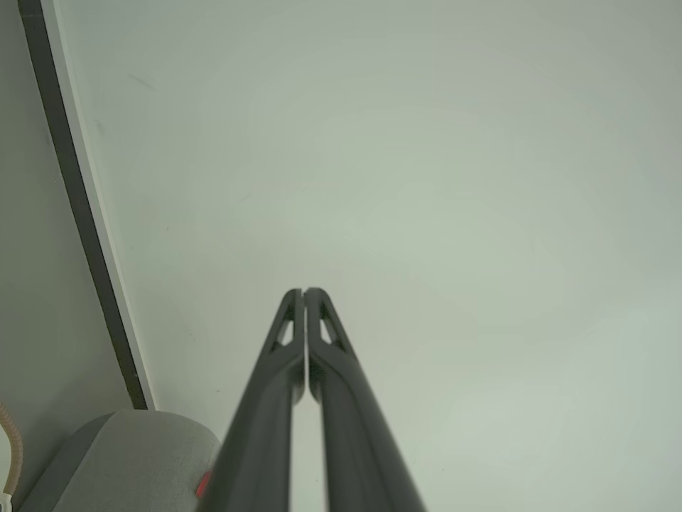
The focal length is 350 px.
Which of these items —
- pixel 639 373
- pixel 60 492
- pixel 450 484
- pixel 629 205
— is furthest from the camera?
pixel 450 484

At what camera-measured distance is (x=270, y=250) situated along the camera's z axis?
737 mm

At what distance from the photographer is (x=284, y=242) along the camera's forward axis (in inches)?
28.82

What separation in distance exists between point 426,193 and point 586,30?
35.6 centimetres

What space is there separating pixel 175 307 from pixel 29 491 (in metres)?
0.44

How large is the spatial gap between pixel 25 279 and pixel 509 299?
3.213 feet

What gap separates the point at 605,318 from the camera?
0.86 metres

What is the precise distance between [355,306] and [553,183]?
46.2 cm

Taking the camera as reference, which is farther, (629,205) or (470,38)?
(629,205)

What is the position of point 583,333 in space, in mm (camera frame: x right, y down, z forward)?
(579, 187, 878)

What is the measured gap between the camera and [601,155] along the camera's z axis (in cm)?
69.8

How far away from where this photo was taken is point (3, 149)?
0.49 meters

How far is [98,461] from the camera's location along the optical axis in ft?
1.82

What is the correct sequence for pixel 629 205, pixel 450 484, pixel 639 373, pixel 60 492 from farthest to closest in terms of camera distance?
pixel 450 484 > pixel 639 373 > pixel 629 205 > pixel 60 492

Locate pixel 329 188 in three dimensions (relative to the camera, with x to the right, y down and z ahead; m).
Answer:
(-0.022, -0.133, 0.691)

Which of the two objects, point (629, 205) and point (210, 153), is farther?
point (629, 205)

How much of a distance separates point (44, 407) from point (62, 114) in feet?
1.83

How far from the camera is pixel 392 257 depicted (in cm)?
76.4

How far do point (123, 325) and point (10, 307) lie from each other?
0.934 ft

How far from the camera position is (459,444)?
1.03m

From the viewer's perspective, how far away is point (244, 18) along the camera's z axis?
0.56 meters

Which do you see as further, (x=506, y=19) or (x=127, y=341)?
(x=127, y=341)

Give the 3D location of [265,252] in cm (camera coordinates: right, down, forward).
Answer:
(-16.2, -0.9, 73.7)
